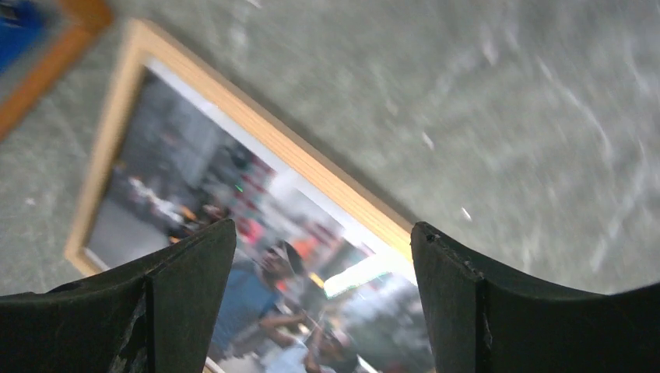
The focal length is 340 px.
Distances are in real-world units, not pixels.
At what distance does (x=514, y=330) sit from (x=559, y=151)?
22.3cm

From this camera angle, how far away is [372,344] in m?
0.326

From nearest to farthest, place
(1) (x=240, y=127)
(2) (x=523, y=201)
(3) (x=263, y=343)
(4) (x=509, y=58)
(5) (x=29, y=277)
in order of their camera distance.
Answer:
(4) (x=509, y=58)
(2) (x=523, y=201)
(1) (x=240, y=127)
(3) (x=263, y=343)
(5) (x=29, y=277)

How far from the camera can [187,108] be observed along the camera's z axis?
0.329 metres

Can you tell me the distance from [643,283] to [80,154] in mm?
570

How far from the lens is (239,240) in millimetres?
347

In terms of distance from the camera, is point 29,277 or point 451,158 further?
point 29,277

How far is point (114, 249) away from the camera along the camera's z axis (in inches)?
16.72

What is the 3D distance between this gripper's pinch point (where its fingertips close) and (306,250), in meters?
0.180

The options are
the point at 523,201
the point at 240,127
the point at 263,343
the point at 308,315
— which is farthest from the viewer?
the point at 263,343

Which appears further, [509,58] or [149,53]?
[149,53]

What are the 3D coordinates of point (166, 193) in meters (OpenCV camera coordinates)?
(-0.183, 0.009, 0.364)

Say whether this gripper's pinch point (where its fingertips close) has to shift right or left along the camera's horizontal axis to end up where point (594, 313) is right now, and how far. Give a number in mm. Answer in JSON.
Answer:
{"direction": "right", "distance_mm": 40}

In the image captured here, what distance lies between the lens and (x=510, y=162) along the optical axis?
0.251 m

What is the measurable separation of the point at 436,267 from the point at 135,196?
1.248 feet

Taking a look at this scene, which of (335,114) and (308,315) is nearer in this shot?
(335,114)

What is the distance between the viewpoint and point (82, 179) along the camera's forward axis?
0.417 meters

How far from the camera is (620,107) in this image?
0.220 meters

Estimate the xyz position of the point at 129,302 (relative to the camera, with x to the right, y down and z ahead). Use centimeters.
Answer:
(-4.5, 2.5, 7.2)

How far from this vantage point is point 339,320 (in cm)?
33.2

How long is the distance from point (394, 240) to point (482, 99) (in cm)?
12.9

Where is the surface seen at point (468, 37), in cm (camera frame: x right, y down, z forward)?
(9.4, -10.5, 23.8)

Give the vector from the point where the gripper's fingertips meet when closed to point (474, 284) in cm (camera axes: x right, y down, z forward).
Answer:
(3.9, 0.5, -6.9)

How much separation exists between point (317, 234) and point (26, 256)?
1.645 feet

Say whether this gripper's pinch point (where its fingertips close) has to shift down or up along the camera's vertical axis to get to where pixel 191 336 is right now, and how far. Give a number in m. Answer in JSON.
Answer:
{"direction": "down", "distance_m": 0.028}

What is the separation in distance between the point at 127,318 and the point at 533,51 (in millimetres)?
266

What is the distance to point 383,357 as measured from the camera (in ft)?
1.067
